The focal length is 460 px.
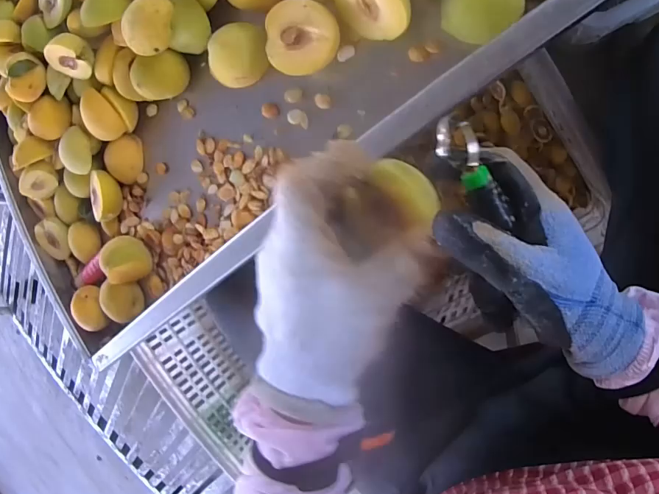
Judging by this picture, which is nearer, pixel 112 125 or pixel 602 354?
pixel 602 354

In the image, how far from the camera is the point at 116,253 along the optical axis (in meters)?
0.454

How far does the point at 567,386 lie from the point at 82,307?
54.4 cm

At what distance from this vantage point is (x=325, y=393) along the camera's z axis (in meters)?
0.252

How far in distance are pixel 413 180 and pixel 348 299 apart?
0.075 metres

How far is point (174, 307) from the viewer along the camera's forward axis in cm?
42.9

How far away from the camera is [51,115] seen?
0.446 meters

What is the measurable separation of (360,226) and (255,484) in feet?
0.629

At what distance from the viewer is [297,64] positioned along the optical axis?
1.116ft

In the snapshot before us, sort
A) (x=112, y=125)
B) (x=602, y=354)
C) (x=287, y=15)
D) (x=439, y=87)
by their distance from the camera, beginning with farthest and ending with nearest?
(x=112, y=125)
(x=287, y=15)
(x=439, y=87)
(x=602, y=354)

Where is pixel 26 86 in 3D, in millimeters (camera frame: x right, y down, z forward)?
(-350, -168, 406)

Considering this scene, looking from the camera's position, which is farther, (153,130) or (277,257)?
(153,130)

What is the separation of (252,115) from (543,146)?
47.6cm

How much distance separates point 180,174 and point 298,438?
0.303 metres

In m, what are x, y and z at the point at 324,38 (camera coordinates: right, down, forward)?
(-0.006, -0.159, 0.323)

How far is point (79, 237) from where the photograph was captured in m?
0.526

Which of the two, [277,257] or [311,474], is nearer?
[277,257]

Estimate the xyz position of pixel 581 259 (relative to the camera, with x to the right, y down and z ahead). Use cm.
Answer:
(13.4, 1.0, 21.8)

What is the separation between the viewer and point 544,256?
0.698 ft

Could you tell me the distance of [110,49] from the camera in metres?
0.391

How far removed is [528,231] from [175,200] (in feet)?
1.160

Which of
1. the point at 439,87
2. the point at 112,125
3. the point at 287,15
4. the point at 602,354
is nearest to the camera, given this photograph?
the point at 602,354

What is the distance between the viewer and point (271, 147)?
396 millimetres
